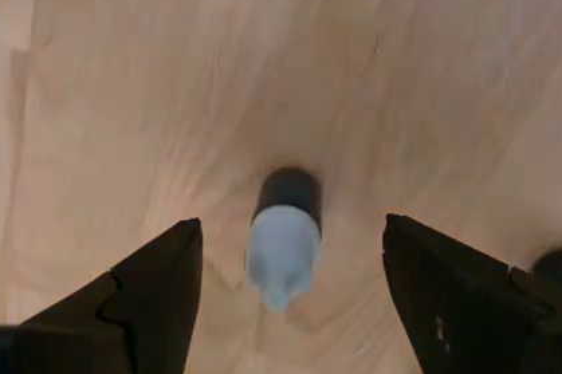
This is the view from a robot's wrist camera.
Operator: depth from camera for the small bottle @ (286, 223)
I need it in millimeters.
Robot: 99 millimeters
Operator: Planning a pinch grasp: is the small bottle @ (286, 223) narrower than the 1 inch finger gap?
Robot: yep
